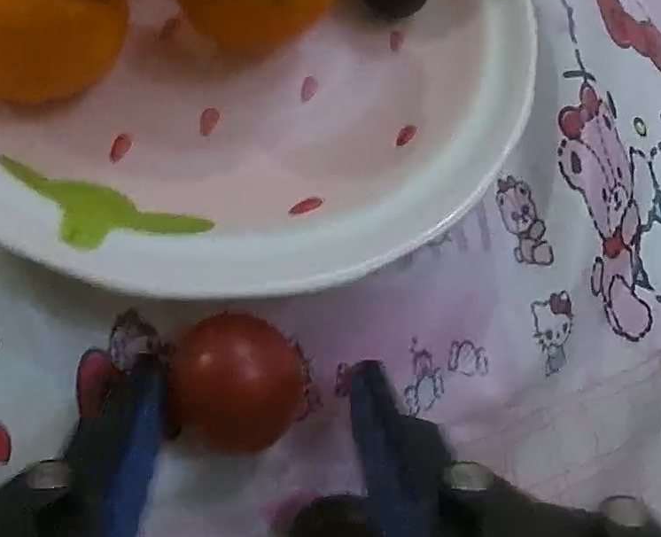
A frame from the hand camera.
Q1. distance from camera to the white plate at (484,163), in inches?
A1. about 5.4 inches

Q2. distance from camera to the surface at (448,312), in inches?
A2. about 5.8 inches

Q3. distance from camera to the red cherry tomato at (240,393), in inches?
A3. about 4.2 inches

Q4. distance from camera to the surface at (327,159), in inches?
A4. about 5.7 inches

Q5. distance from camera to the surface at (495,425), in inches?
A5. about 5.9 inches

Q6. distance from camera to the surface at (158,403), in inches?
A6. about 4.2 inches

